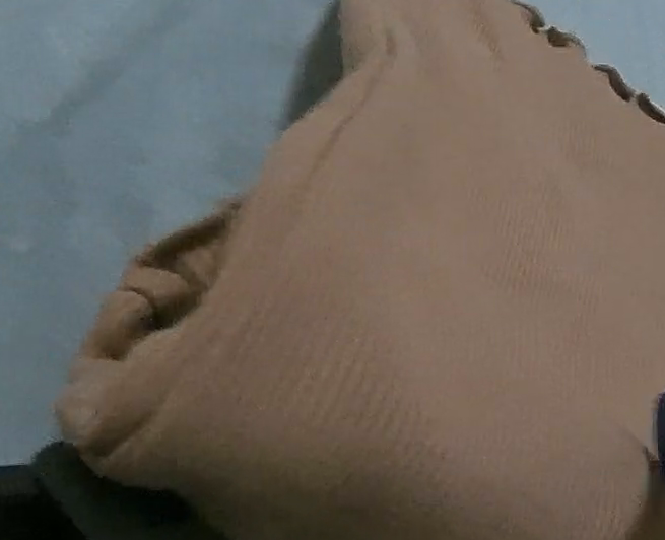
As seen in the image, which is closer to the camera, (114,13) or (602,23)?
(114,13)

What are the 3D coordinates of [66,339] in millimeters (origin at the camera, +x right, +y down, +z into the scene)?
(-55, 15, 149)

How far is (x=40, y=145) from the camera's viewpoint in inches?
6.54

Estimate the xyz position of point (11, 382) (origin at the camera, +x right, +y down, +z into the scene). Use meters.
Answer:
(-0.064, 0.023, 0.139)

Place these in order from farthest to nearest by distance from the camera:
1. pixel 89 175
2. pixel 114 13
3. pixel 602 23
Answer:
pixel 602 23, pixel 114 13, pixel 89 175

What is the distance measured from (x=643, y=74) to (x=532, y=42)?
0.142 meters

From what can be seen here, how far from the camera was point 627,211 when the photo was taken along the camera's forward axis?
0.220 m

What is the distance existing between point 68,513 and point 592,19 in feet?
1.135

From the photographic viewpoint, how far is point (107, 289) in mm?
158

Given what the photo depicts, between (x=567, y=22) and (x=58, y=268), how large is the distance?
271 mm

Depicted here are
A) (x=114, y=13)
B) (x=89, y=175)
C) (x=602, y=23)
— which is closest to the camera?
(x=89, y=175)

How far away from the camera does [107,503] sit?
0.288 feet

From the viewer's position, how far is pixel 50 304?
0.494ft

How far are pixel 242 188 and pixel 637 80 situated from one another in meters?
0.239

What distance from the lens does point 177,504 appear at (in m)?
0.089

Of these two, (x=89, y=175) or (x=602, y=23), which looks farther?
(x=602, y=23)

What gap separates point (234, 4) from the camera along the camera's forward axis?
0.221 meters

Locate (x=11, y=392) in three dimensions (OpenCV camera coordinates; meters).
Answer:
(-0.063, 0.024, 0.138)

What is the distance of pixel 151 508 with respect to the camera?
0.088 m

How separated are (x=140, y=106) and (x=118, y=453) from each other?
115mm

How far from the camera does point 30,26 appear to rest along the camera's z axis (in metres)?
0.179

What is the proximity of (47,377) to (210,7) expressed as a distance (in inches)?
4.89
